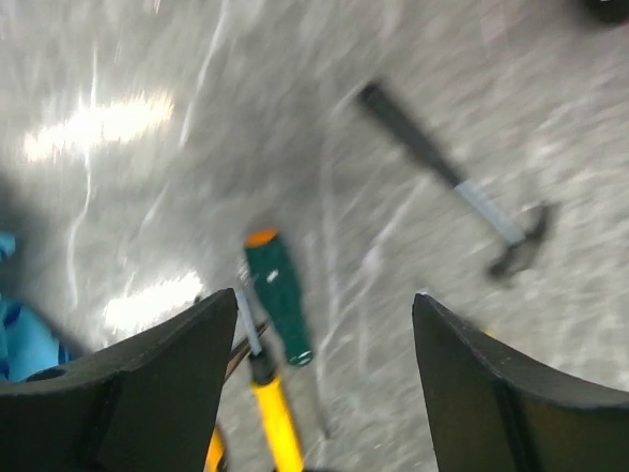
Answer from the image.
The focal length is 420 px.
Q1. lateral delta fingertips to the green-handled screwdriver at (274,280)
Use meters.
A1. 0.032 m left, more or less.

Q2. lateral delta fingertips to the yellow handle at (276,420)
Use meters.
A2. 0.035 m left, more or less.

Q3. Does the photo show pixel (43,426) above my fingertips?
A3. No.

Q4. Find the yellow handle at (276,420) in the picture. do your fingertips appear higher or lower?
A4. In the picture, the fingertips appear higher than the yellow handle at (276,420).

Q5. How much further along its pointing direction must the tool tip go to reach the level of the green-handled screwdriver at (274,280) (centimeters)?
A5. I'd say 5.4 cm.

